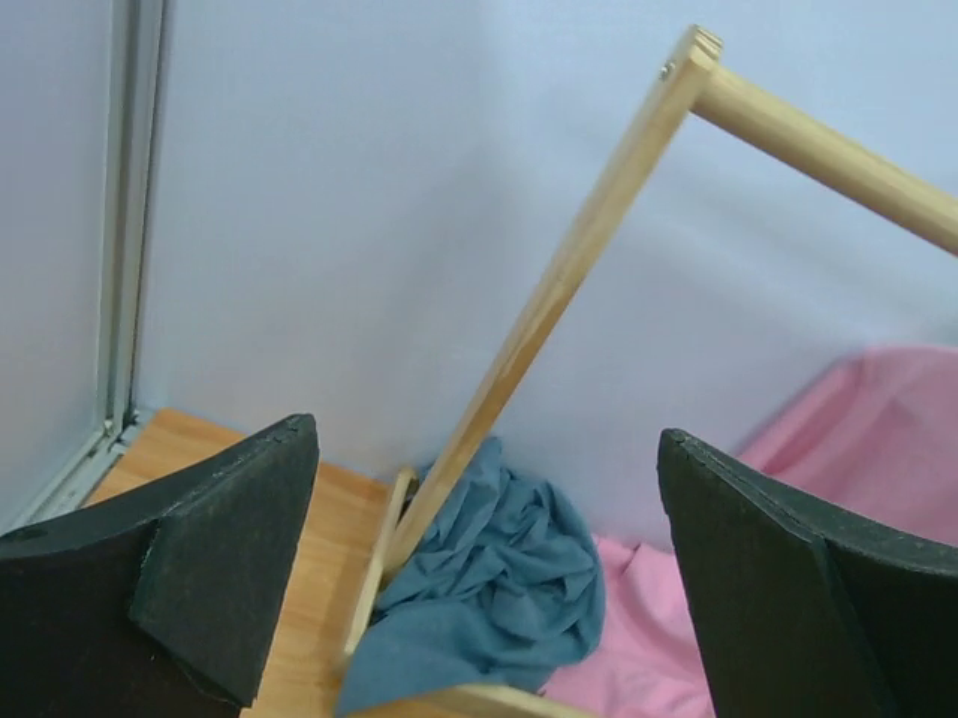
Question: Along the gripper's pointing direction, how far is the fingertip plane from the wooden rack pole at [737, 105] in metres? Return JSON.
Answer: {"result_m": 0.229}

Question: In this picture, the wooden rack pole at [737, 105] is left of the gripper or right? Return JSON.
Answer: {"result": "right"}

